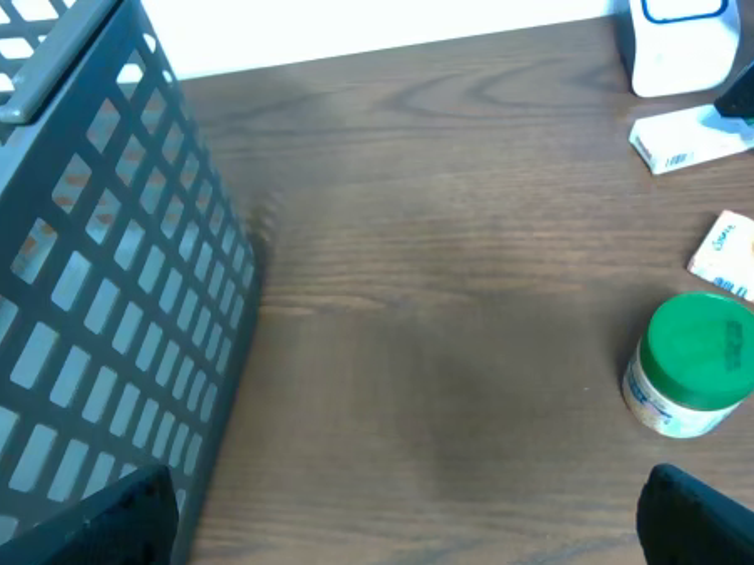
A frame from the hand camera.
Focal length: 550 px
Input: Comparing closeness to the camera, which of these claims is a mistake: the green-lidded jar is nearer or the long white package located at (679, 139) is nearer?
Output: the long white package is nearer
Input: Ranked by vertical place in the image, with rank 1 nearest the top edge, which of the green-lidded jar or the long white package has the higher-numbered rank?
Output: the green-lidded jar
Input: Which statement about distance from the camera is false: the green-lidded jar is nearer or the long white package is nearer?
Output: the long white package is nearer
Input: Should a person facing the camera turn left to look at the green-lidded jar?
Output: yes
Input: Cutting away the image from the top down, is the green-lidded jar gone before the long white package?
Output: no
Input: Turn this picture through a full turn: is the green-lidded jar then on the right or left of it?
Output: right
